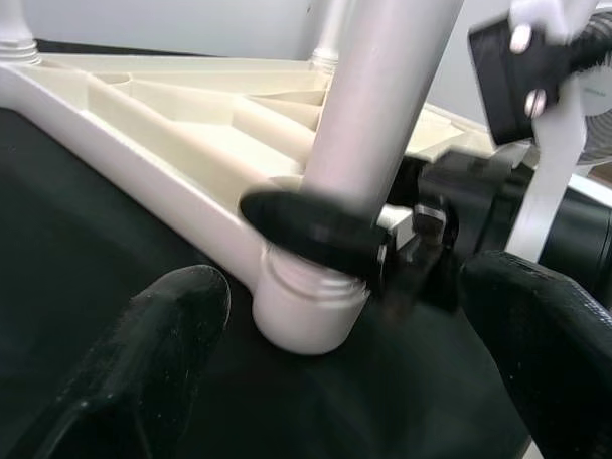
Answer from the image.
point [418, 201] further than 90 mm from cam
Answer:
Yes
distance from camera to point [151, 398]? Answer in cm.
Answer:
It's 6.1 cm away.
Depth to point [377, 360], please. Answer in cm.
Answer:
Depth: 20.4 cm.
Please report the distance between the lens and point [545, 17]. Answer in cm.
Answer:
Its depth is about 12.2 cm.
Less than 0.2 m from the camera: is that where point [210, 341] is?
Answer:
Yes
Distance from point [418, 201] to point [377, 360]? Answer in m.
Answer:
Estimated: 0.090 m.
